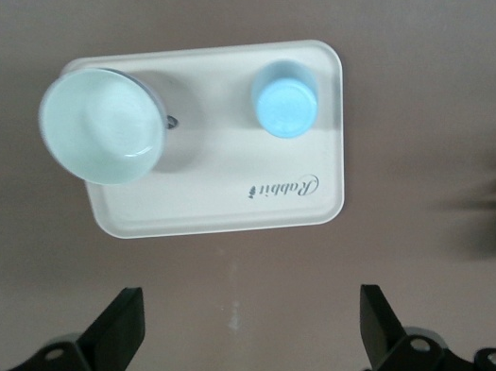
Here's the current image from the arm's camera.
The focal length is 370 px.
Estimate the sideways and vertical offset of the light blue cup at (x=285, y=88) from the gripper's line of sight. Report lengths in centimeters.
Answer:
1.8 centimeters right, then 10.6 centimeters up.
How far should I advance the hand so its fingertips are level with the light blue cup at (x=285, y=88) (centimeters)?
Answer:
16.7 centimeters.
